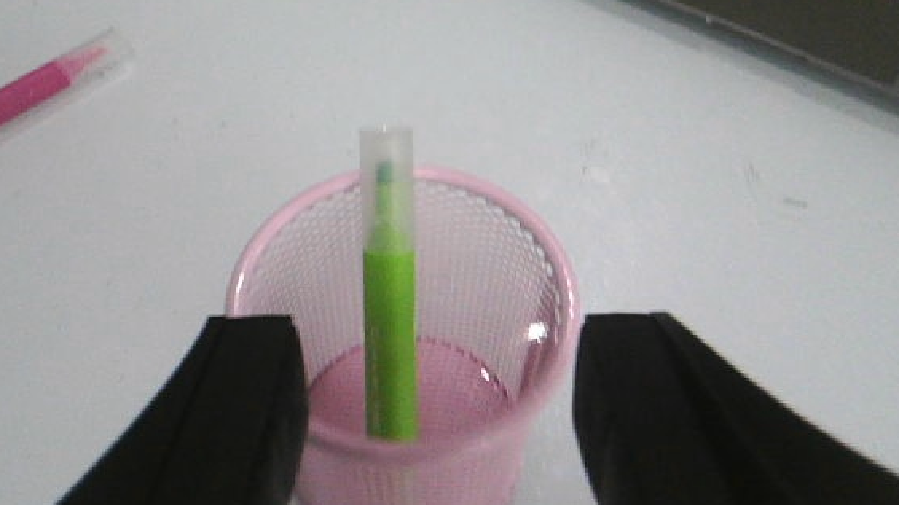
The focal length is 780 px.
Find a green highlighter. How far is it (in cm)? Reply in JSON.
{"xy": [388, 185], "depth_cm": 19.2}
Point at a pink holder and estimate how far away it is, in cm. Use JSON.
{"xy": [466, 352], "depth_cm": 28.1}
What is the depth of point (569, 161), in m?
0.364
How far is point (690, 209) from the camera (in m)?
0.346
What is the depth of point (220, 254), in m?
0.327
